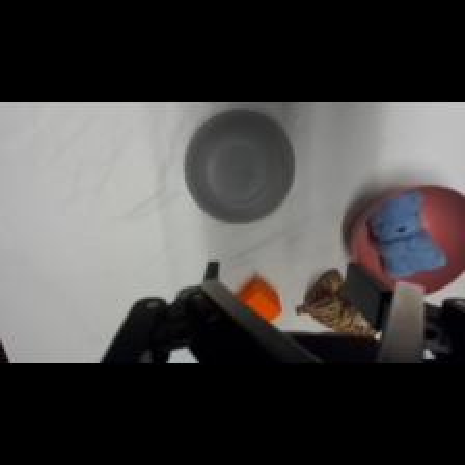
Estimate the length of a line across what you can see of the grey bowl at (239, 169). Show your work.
True size ≈ 15.8 cm
Edge pixels: (185, 167), (293, 167)
Size in the image = 293 − 185 = 108 px
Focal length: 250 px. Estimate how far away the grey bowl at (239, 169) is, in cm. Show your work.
Depth = focal length × true size ÷ size in the image = 250 × 15.8 ÷ 108 = 36.6 cm
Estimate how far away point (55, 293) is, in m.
0.48
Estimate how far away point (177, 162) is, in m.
0.40
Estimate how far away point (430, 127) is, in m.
0.38
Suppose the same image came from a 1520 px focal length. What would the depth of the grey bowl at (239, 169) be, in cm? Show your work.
Depth = focal length × true size ÷ size in the image = 1520 × 15.8 ÷ 108 = 222.4 cm
